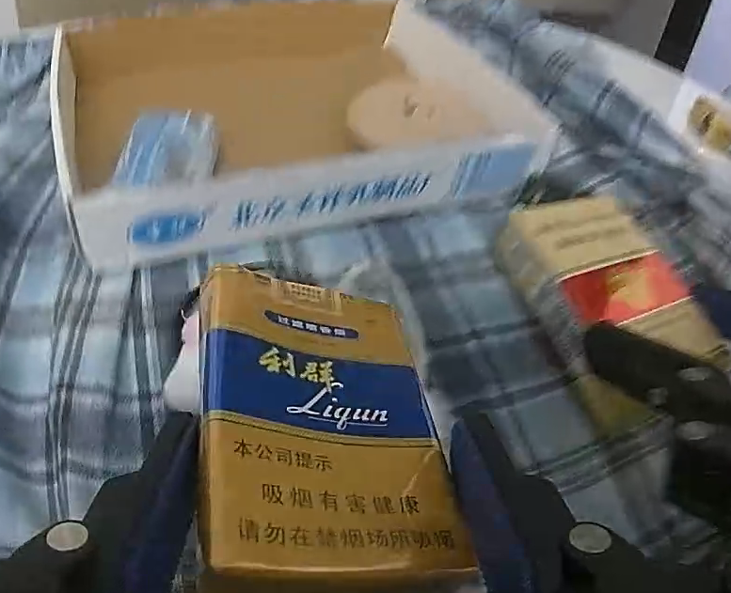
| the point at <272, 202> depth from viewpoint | 0.232 metres |
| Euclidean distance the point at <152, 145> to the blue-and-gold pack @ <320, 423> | 0.172 metres |
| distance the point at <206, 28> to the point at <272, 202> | 0.181 metres |
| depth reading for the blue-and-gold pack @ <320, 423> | 0.121 metres |
